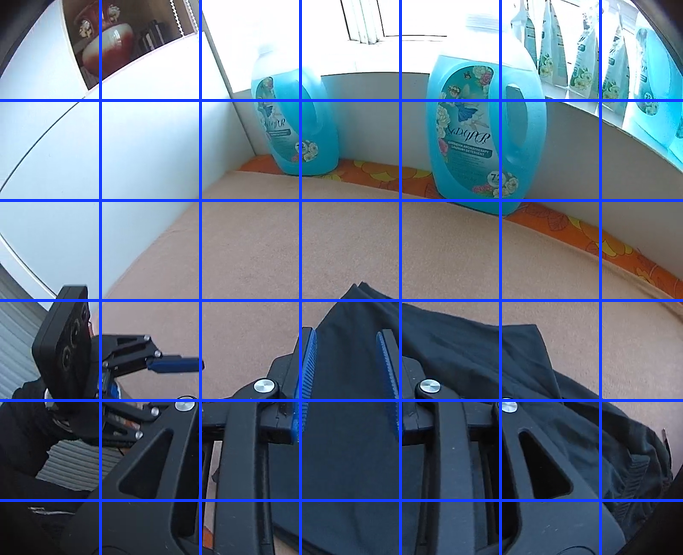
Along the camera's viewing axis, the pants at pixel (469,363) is 204 millimetres out.
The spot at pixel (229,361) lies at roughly 273 millimetres from the camera.
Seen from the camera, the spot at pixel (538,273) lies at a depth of 266 millimetres.
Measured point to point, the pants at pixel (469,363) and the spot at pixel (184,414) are 220 millimetres apart.
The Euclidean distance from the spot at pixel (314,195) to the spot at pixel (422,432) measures 425 millimetres.
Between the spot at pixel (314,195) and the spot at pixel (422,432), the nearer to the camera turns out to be the spot at pixel (422,432).
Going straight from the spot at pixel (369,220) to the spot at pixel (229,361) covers 264 millimetres.
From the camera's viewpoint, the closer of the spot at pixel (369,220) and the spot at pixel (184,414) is the spot at pixel (184,414).
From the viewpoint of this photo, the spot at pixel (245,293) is 332 millimetres away.
